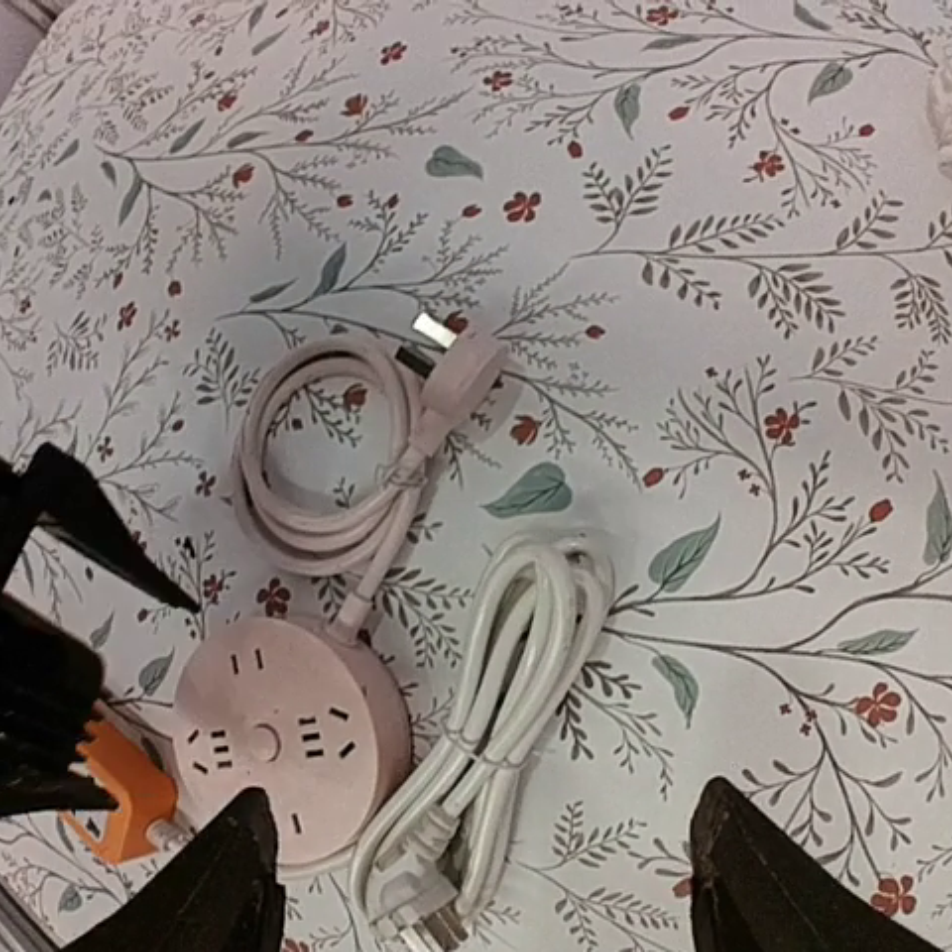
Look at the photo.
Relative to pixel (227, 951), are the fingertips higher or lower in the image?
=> higher
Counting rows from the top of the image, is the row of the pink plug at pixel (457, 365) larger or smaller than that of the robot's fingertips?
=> smaller
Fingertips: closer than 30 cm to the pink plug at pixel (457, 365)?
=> yep
